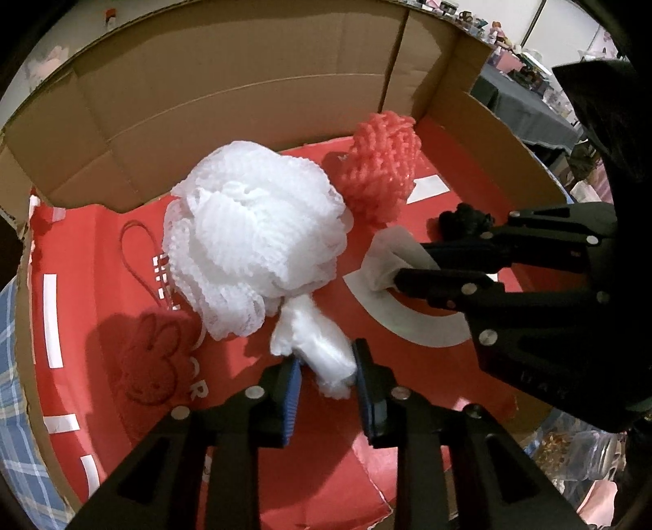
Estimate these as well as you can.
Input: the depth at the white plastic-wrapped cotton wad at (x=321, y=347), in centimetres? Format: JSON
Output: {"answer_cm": 9.6}
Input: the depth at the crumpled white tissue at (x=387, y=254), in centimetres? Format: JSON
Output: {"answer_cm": 14.6}
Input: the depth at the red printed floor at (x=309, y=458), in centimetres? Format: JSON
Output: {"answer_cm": 10.8}
